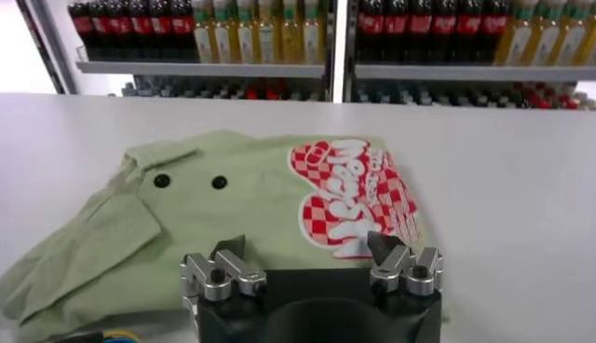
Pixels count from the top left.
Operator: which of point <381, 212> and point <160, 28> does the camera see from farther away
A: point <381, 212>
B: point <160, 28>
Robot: B
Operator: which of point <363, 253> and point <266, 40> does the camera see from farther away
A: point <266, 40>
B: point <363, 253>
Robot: A
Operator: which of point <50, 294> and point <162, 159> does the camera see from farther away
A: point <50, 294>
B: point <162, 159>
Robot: B
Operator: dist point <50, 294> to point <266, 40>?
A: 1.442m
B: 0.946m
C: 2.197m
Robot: B
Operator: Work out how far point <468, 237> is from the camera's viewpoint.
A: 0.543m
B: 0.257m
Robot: B
